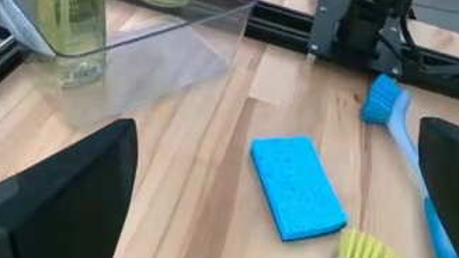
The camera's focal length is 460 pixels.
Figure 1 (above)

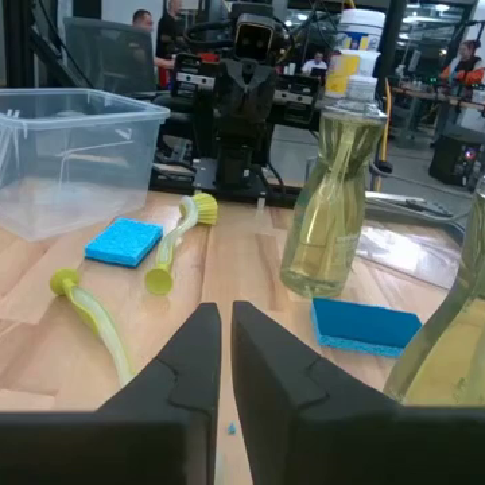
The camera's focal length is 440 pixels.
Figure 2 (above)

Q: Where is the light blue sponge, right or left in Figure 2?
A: left
